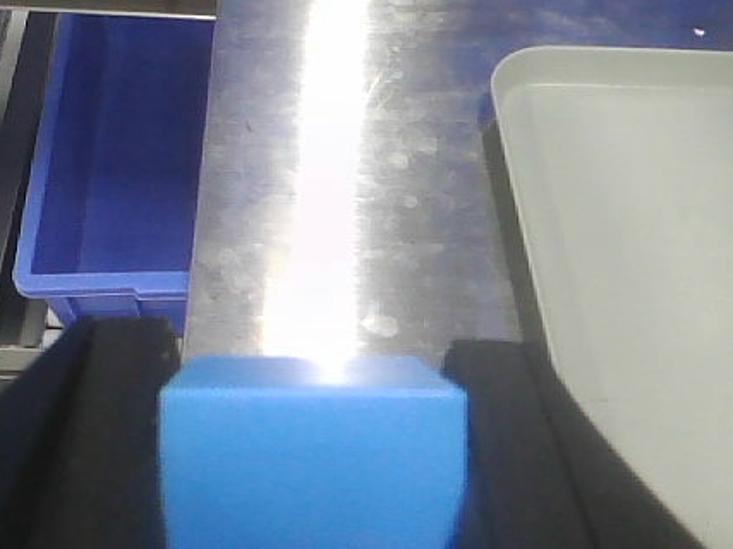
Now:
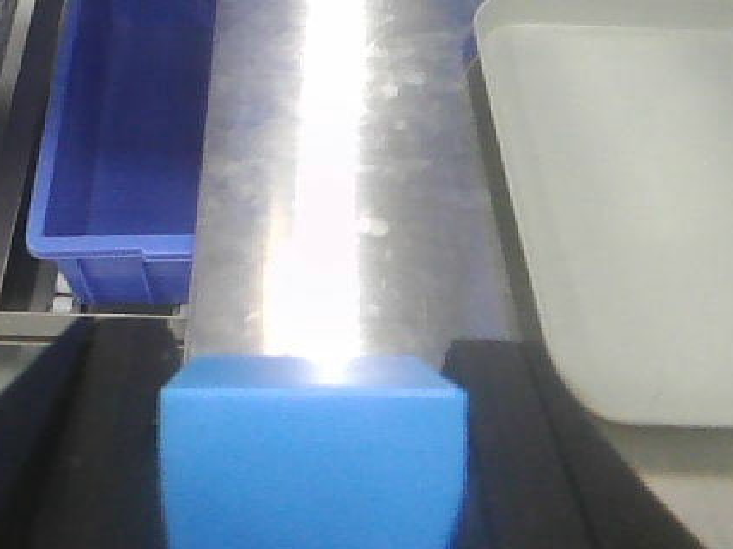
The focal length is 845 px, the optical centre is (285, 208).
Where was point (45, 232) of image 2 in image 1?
[34, 270]
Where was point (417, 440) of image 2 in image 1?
moved
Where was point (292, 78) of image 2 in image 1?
[293, 144]
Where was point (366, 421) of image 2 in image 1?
moved
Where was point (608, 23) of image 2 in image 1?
[636, 81]
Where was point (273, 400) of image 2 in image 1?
moved
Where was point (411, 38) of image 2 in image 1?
[421, 98]
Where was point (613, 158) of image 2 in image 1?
[647, 241]
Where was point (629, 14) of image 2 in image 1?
[658, 72]
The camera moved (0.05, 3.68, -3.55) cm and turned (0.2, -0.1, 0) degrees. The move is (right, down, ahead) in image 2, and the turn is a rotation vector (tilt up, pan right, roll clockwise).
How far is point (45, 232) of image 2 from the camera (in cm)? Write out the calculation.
Same point in image 1: (34, 270)
Lens distortion: small
Without the rotation = (34, 270) rotated by (-0.2, 0.1, 0) degrees = (36, 273)
Parallax in y = 273 - 232 = 41 px
Pixels from centre = 273 - 208 = 65 px
Depth = (focal length × move down - pixels from centre × move ahead) / parallax = (845 × 3.68 - 65 × (-3.55)) / 41 = (3109.6 - (-230.75)) / 41 = 3340.35 / 41 = 81.5 cm
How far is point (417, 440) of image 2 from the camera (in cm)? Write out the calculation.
Same point in image 1: it moved, so can't triangulate
Depth by eye ≈ 9.2 cm
